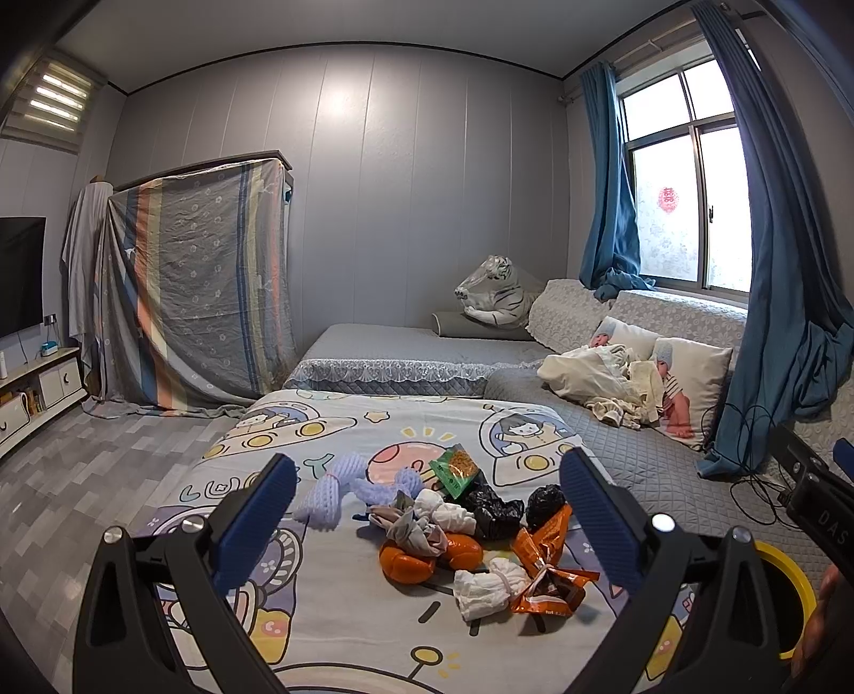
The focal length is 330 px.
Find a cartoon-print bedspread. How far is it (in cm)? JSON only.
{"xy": [341, 427], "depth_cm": 63.1}
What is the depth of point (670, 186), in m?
1.46
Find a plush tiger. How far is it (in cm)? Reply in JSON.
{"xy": [493, 293], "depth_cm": 233.6}
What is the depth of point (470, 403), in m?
0.77
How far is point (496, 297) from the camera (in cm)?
234.3
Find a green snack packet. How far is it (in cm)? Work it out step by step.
Pixel: (455, 470)
Opposite edges: (440, 483), (471, 459)
Size in pixels = sqrt((471 - 440)**2 + (483 - 459)**2) = 39 px
Real size ~ 5.8 cm
Distance = focal length * real size / size in pixels = 330 * 5.8 / 39 = 49.1 cm
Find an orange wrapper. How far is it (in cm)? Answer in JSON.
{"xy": [550, 582], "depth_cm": 25.7}
